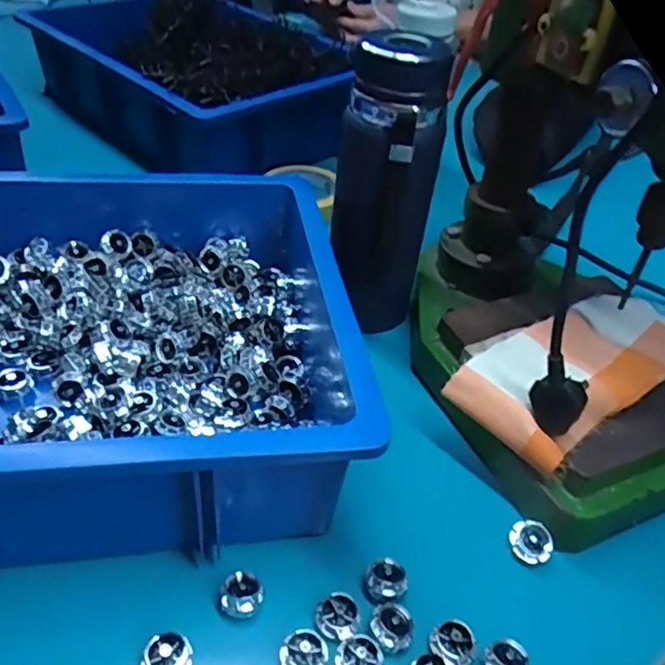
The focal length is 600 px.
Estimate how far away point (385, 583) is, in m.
0.354
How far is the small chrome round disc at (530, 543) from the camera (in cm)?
38.1
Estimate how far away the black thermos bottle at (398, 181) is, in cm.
50.0
